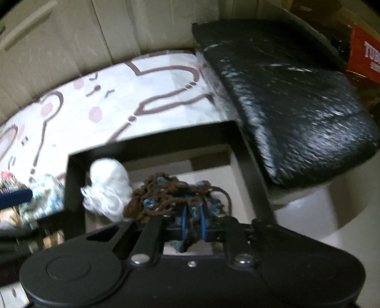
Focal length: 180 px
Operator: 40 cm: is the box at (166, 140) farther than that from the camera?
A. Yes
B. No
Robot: B.
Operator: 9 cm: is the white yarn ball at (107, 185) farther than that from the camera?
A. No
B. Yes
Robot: B.
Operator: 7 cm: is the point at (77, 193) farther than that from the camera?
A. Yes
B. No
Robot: A.
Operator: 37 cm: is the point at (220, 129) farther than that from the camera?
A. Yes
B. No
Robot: B.
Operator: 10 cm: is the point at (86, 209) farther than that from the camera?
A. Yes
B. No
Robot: A.
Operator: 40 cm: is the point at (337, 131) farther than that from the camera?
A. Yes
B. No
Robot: B.
